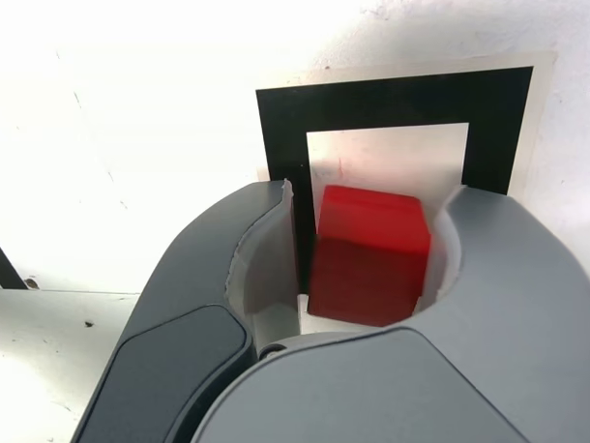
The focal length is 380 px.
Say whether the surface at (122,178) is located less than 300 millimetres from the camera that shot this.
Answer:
Yes
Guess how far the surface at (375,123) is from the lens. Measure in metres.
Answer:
0.146 metres
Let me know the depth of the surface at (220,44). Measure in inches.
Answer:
5.4 inches
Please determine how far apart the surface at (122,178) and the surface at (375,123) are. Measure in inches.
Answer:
4.7 inches
